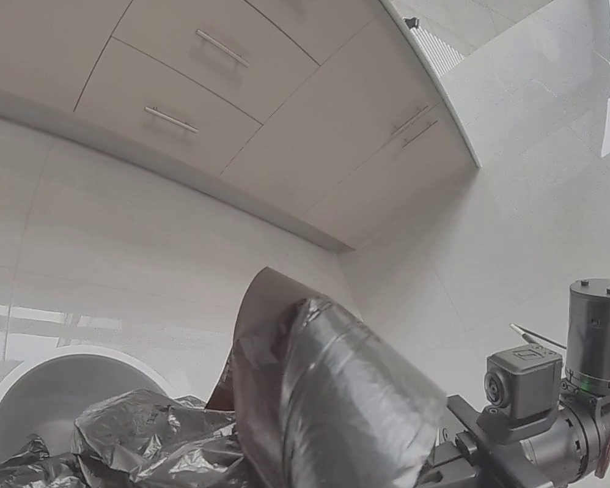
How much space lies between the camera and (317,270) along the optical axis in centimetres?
137.0

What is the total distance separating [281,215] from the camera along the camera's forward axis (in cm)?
127.7

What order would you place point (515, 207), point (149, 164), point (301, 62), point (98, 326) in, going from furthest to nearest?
point (515, 207), point (149, 164), point (301, 62), point (98, 326)

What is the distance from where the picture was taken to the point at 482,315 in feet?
3.424

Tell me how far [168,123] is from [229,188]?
337 mm

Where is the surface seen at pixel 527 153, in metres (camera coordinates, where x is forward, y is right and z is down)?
(1.116, 0.869, -0.402)

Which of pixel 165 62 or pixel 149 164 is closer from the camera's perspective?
pixel 165 62

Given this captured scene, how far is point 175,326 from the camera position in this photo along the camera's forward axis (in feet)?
2.209

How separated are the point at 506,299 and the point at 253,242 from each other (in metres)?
0.931

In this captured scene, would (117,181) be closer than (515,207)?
Yes

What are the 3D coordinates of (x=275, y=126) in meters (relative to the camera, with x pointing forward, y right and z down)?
(0.916, -0.084, -0.342)

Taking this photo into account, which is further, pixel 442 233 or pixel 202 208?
pixel 442 233

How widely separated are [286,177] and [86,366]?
88.6 cm

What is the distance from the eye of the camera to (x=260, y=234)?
1204 millimetres

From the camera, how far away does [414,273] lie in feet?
4.241

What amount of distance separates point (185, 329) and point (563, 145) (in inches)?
57.00

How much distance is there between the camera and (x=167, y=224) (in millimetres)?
868

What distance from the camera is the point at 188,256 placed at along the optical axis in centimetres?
85.2

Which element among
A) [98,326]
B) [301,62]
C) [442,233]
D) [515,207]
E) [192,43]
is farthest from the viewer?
[442,233]

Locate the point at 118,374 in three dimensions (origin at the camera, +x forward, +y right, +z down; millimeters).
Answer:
(308, -216, 140)

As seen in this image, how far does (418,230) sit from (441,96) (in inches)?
22.40

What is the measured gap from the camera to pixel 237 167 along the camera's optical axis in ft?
3.252

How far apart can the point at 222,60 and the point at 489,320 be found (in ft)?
3.771
